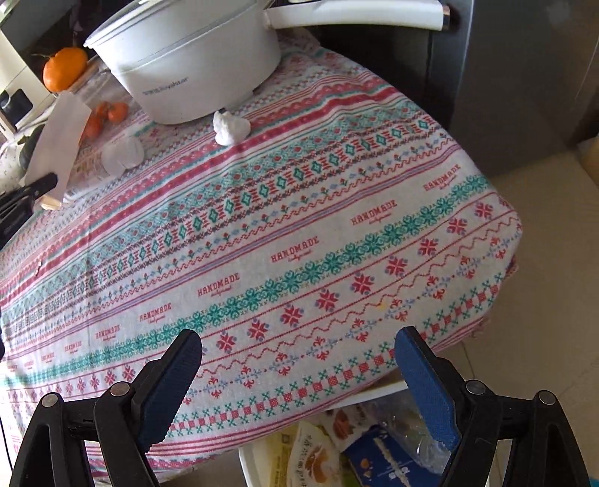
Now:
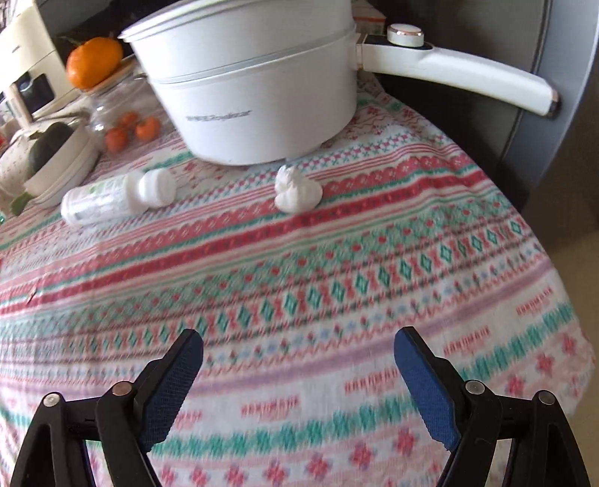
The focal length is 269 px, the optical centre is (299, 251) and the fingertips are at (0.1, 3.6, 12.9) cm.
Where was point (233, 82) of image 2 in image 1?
[172, 58]
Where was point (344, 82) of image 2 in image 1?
[260, 40]
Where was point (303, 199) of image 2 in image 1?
[234, 132]
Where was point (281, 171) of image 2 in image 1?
[215, 115]
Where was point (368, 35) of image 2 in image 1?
[275, 0]
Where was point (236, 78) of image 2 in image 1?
[174, 55]
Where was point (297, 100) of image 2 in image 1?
[222, 62]
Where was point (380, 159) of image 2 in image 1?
[299, 94]
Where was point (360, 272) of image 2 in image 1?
[280, 174]
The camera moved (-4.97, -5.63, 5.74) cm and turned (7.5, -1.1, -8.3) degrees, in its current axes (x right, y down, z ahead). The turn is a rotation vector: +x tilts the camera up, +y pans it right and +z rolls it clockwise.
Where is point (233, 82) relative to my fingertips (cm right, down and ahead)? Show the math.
Same point in image 1: (172, 58)
Lens distortion: too large to triangulate
Estimated depth ≈ 17.3 cm
Right of the camera ≈ -5.1 cm
Down from the camera ≈ -13.0 cm
From the fingertips = (right, down, depth) - fingertips = (-5.1, -13.0, 17.3) - (0.1, 3.6, 12.9) = (-5.2, -16.6, 4.4) cm
Between the fingers? no
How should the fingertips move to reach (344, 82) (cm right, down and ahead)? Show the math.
Same point in image 1: (260, 40)
Lens distortion: too large to triangulate
Estimated depth ≈ 21.5 cm
Right of the camera ≈ 4.3 cm
Down from the camera ≈ -15.9 cm
From the fingertips = (right, down, depth) - fingertips = (4.3, -15.9, 21.5) - (0.1, 3.6, 12.9) = (4.2, -19.5, 8.6) cm
Between the fingers? no
